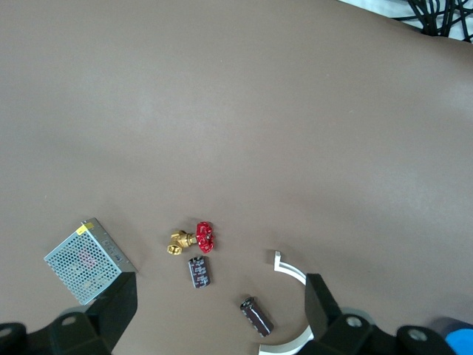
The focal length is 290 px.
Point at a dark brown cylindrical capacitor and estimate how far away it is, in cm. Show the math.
Location: (250, 308)
Opposite edges: (245, 300), (268, 334)
Size in pixels = √((268 - 245)² + (334 - 300)²) = 41 px
Physical size ≈ 6.7 cm
Depth = focal length · physical size / size in pixels = 290 · 6.7 / 41 = 47.4 cm
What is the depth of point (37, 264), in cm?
53.4
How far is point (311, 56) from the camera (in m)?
0.465
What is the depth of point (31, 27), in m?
0.499
